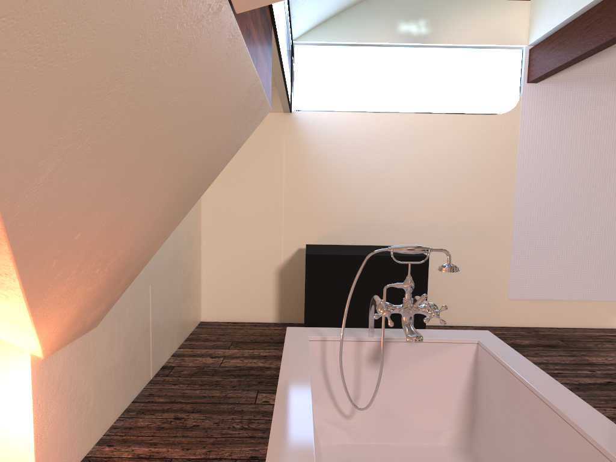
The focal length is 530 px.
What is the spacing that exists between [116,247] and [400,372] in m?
1.09

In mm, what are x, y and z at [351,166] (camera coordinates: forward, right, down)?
(4777, 391, -771)

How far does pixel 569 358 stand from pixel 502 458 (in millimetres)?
2701

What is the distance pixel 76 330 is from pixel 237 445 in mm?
936

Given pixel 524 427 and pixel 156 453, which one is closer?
pixel 524 427

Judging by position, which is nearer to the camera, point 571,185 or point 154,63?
point 154,63

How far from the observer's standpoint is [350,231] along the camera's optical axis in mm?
4836

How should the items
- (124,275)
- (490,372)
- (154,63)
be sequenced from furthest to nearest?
(124,275) > (490,372) > (154,63)

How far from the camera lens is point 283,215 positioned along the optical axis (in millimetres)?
4820

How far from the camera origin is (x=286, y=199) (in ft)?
15.8

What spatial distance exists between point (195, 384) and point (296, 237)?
189 centimetres

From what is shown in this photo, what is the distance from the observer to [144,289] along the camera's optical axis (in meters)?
3.19

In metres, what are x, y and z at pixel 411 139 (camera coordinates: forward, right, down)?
(4.76, 0.92, -1.00)

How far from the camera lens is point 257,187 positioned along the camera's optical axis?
4795 millimetres

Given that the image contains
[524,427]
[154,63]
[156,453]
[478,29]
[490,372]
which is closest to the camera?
[154,63]

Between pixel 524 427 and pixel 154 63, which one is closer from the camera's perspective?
pixel 154 63

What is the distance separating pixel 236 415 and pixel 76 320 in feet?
3.85

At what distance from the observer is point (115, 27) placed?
774 mm

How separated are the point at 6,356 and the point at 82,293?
414mm

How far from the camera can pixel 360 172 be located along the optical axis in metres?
4.78

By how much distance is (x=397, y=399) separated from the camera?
1.96 metres

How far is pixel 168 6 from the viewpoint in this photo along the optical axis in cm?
87

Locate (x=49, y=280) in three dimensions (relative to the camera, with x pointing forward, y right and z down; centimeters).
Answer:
(134, -65, 7)
